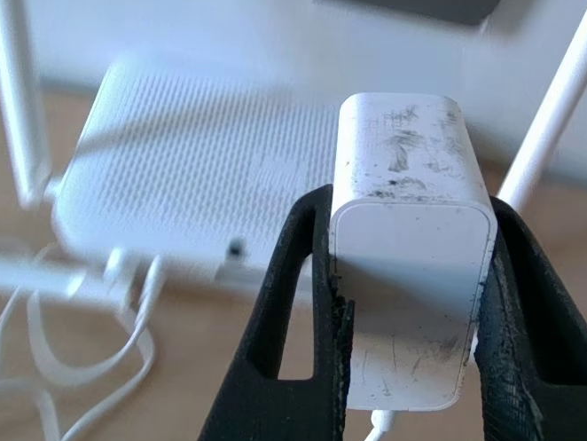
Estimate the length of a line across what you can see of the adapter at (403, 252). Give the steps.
True size: about 2.9 cm
Opposite edges: (331, 252), (492, 252)
Apparent size = 492 - 331 = 161 px
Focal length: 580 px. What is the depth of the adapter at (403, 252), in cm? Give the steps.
Depth = focal length * true size / apparent size = 580 * 2.9 / 161 = 10.4 cm
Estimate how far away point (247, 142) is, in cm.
31.5
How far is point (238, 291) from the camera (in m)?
0.303
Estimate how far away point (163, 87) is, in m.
0.322
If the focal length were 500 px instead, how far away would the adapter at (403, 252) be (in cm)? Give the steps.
Depth = focal length * true size / apparent size = 500 * 2.9 / 161 = 9.0 cm
